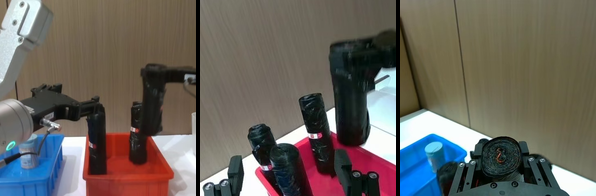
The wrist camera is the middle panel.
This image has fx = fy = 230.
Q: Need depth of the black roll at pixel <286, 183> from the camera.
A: The camera sees the black roll at pixel <286, 183> at a depth of 29.9 centimeters.
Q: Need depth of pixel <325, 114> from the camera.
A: The camera sees pixel <325, 114> at a depth of 44.1 centimeters.
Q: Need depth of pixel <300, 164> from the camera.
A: The camera sees pixel <300, 164> at a depth of 30.5 centimeters.
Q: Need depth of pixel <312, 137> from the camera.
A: The camera sees pixel <312, 137> at a depth of 44.2 centimeters.
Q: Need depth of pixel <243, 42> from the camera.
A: The camera sees pixel <243, 42> at a depth of 52.5 centimeters.
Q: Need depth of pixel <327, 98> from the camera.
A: The camera sees pixel <327, 98> at a depth of 69.9 centimeters.
